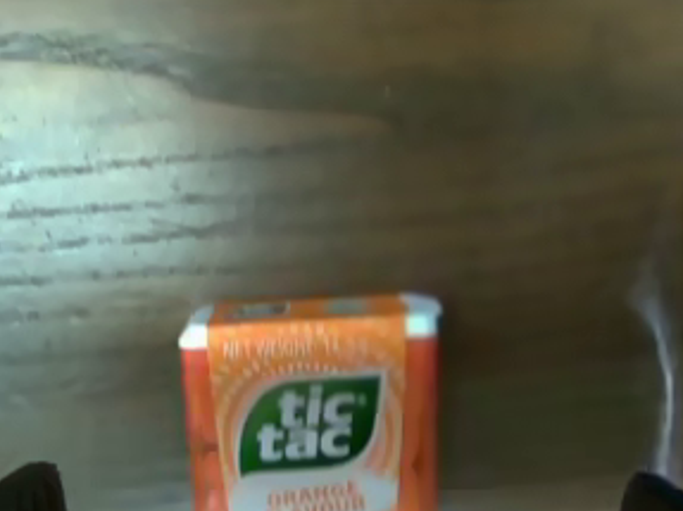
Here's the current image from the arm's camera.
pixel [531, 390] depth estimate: 13.8 cm
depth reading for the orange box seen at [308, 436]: 11.3 cm
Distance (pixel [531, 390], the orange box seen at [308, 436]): 4.6 cm
